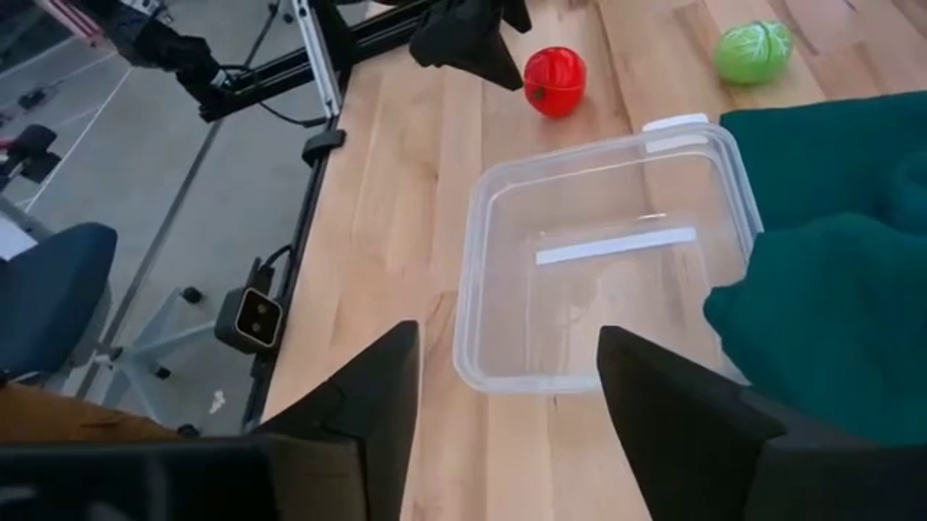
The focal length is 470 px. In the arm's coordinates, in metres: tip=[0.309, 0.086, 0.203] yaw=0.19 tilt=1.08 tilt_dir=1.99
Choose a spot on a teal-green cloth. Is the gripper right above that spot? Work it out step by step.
Teal-green cloth: at (819, 323)
Where the gripper would land: (628, 516)
Error right in the image ≈ 0.097 m
Error up in the image ≈ 0.044 m
Image right, in the arm's axes = (cos(yaw), sin(yaw)) = (cos(0.19), sin(0.19)) = (0.982, 0.189)
Image up, in the arm's axes = (-sin(yaw), cos(yaw)) = (-0.189, 0.982)
Move = error right · image right + error up · image up = 0.097 · (0.982, 0.189) + 0.044 · (-0.189, 0.982) = (0.087, 0.062) m
New position = tip + move = (0.309, 0.086) + (0.087, 0.062) = (0.396, 0.148) m
Length of the move = √(0.087² + 0.062²) = 0.107 m
Lined up (within 0.02 m)? 0.107 ≥ 0.02, so no
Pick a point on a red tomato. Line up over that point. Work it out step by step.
Red tomato: at (555, 70)
Where the gripper would land: (628, 516)
Error right in the image ≈ 0.021 m (measured in the arm's xy plane; from this camera angle, the point appears left of the landing spot)
Error up in the image ≈ 0.340 m
Image right, in the arm's axes = (cos(yaw), sin(yaw)) = (cos(0.19), sin(0.19)) = (0.982, 0.189)
Image up, in the arm's axes = (-sin(yaw), cos(yaw)) = (-0.189, 0.982)
Move = error right · image right + error up · image up = 0.021 · (0.982, 0.189) + 0.340 · (-0.189, 0.982) = (-0.044, 0.338) m
New position = tip + move = (0.309, 0.086) + (-0.044, 0.338) = (0.265, 0.424) m
Length of the move = √((-0.044)² + 0.338²) = 0.341 m
Lined up before moving (within 0.02 m)? 0.341 ≥ 0.02, so no
